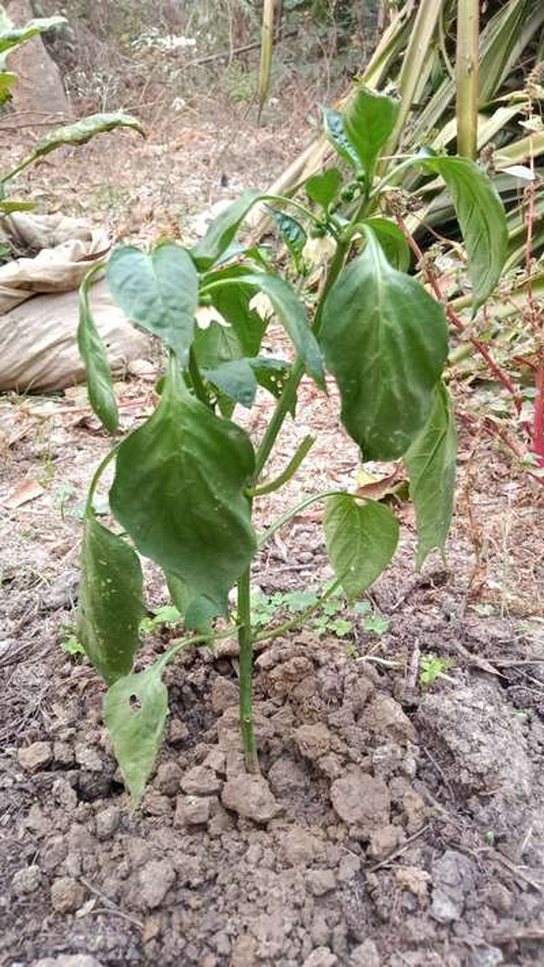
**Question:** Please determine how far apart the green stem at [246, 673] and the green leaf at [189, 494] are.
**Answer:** 17.9cm.

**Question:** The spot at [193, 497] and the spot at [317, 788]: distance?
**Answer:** 25.6cm.

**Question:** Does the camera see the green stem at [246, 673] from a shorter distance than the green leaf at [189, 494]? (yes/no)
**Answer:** No.

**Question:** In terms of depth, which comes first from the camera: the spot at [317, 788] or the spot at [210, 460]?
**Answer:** The spot at [210, 460].

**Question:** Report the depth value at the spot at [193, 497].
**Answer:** 51.9cm.

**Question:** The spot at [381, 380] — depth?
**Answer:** 52.6cm.

